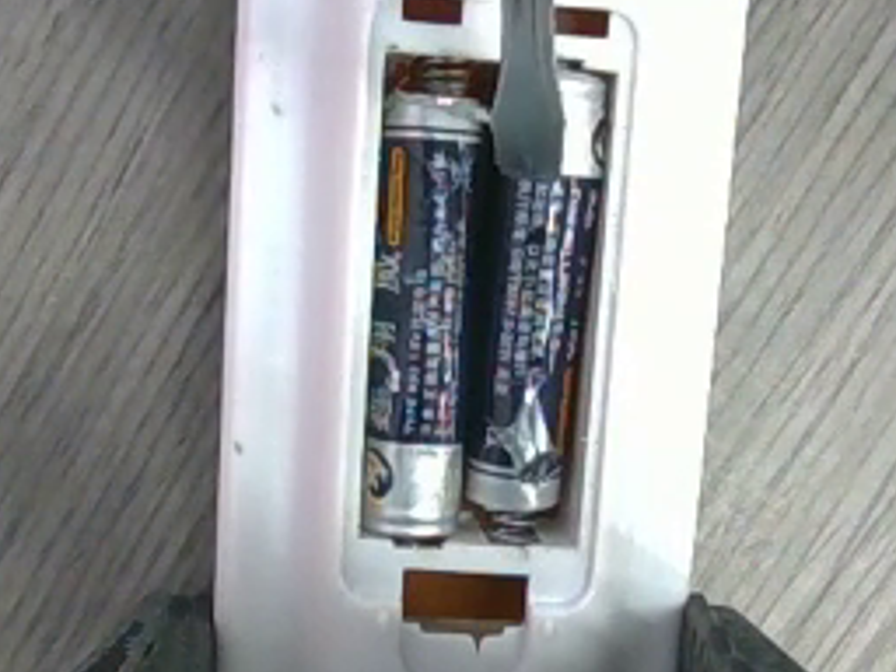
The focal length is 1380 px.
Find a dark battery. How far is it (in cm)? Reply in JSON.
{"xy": [544, 225], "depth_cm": 13.0}
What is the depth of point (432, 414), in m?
0.13
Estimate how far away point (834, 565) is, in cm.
16.1
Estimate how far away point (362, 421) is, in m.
0.13
